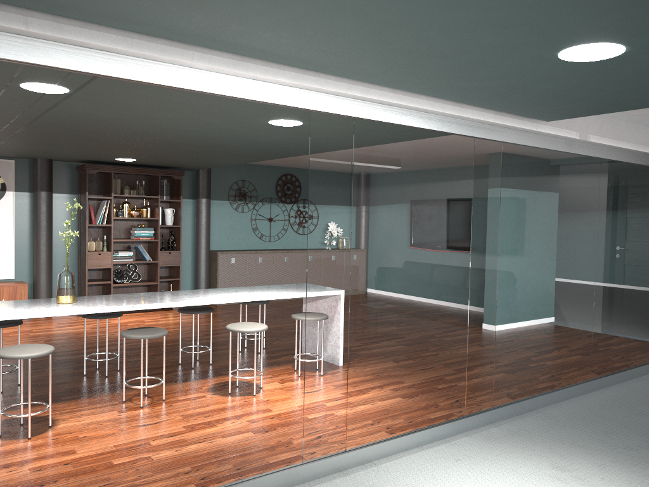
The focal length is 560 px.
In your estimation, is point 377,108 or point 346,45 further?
point 377,108

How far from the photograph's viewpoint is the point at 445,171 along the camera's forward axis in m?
3.39

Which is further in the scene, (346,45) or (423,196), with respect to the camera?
(423,196)

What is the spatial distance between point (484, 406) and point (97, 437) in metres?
2.45

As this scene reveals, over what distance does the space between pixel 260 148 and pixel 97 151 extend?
78.7 inches

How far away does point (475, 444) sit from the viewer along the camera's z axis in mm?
3407

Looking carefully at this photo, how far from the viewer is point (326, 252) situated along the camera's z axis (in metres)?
2.90

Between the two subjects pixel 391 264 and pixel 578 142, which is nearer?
pixel 391 264

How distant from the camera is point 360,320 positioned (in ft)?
10.00

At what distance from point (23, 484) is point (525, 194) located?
345 centimetres

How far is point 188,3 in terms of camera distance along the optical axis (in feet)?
6.03

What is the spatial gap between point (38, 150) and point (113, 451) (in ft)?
14.1

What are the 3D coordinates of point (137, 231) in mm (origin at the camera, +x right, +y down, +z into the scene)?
(-2580, -170, 7744)

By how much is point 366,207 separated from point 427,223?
0.49 m

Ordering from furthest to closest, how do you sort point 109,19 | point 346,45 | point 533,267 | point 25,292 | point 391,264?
point 25,292 > point 533,267 > point 391,264 > point 346,45 > point 109,19

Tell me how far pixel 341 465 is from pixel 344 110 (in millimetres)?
1867

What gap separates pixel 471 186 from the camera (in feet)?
11.6

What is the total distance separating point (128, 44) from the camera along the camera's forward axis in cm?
216

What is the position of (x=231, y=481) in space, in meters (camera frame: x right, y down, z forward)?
(-0.47, 1.21, 2.85)

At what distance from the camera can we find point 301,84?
2.64 meters

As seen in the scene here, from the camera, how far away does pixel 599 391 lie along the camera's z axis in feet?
14.9

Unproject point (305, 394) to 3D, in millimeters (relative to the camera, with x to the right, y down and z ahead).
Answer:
(-98, 767, 2862)

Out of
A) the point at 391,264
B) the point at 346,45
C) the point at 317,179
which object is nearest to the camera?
the point at 346,45
